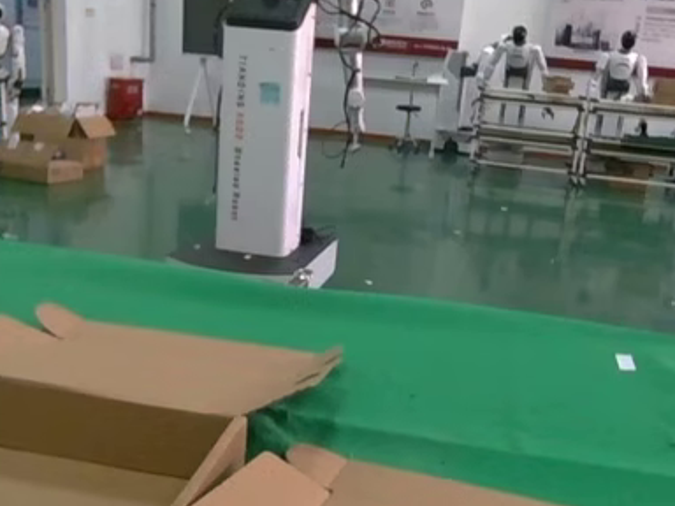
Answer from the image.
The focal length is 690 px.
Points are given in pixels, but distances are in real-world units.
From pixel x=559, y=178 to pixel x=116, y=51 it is 4.4 m.
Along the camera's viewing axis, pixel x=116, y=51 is 6.9 m out.
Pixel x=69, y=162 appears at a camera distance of 4.9 m.
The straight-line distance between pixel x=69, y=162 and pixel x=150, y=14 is 2.8 m.
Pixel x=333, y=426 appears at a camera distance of 0.5 m.
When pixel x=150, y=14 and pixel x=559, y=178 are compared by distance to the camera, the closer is pixel x=559, y=178.
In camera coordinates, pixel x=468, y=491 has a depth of 0.5 m.
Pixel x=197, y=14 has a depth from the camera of 6.3 m.
